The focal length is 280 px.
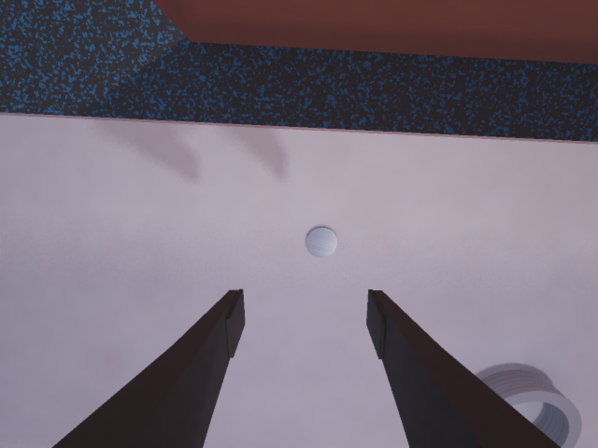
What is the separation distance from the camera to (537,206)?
22.1cm

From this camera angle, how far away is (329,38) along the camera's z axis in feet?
2.257

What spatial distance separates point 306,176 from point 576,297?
25.7cm

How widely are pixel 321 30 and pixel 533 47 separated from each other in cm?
52.2

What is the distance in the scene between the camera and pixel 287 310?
24.2 centimetres

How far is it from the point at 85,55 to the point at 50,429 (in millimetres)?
886

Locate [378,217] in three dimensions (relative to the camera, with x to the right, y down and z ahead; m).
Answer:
(0.064, -0.006, 0.222)

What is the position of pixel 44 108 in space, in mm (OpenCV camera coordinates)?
(-723, -328, 791)

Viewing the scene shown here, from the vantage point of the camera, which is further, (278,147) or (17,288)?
(17,288)

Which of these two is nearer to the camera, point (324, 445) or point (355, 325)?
point (355, 325)

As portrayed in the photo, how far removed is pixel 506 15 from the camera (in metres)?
0.538

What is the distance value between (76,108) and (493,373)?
1.080 m

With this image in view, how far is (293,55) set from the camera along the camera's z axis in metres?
0.762

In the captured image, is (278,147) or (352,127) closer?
(278,147)

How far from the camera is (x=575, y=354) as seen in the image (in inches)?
10.08

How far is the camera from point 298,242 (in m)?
0.227

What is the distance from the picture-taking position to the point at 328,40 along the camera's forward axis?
699 millimetres
